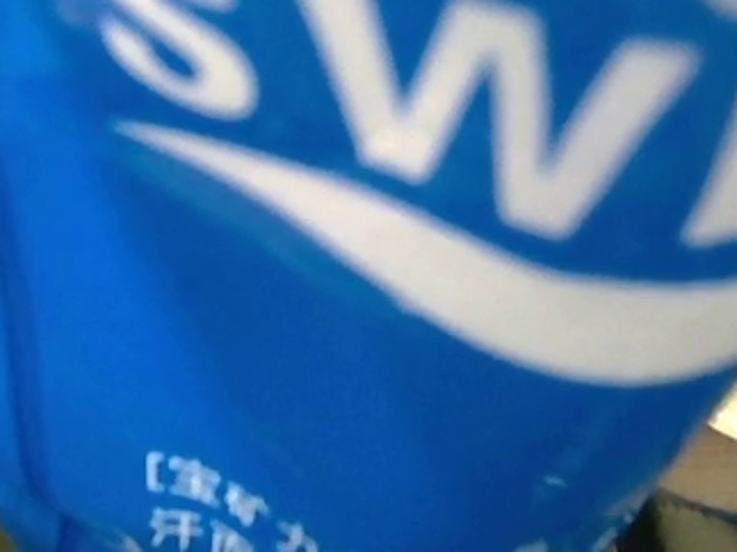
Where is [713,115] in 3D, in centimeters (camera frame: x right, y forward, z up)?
(1.8, 4.7, 0.9)

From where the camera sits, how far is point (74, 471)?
0.203ft

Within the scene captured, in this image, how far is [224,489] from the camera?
60 mm

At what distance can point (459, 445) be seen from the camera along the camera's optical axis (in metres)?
0.058

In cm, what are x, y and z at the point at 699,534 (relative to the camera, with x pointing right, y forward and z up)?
(2.3, 6.4, -1.8)

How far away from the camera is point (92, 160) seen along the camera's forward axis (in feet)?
0.152

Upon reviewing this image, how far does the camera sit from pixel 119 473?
0.061m

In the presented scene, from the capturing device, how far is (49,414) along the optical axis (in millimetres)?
58

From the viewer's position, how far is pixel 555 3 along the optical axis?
0.043 metres

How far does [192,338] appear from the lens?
0.053 m

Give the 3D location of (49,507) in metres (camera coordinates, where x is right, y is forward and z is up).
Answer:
(-0.023, 0.066, -0.017)

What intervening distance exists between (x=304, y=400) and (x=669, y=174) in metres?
0.025

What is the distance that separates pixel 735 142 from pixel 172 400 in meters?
0.036

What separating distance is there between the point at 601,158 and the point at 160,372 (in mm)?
29

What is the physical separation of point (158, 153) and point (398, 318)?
17mm

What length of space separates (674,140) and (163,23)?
0.027m

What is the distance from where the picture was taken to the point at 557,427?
0.058 metres
